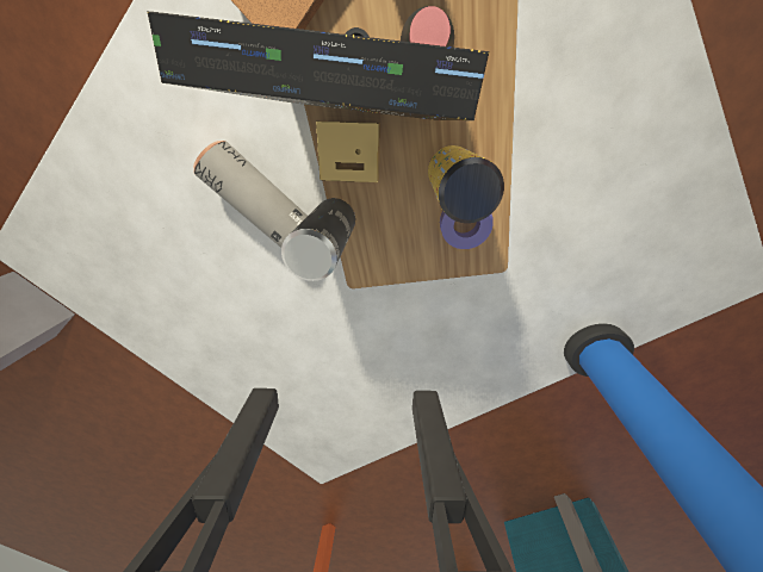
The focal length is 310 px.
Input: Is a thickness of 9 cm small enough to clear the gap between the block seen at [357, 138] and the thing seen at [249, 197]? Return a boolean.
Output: false
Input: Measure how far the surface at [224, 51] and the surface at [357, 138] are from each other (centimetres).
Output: 19
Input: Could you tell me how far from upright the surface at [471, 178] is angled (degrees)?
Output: 90
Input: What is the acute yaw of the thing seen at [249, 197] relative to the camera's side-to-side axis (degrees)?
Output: 45
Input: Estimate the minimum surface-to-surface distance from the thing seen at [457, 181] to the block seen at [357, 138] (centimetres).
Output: 6
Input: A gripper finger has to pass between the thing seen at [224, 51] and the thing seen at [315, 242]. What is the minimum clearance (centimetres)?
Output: 10
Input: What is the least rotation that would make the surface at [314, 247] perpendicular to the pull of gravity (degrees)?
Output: 0
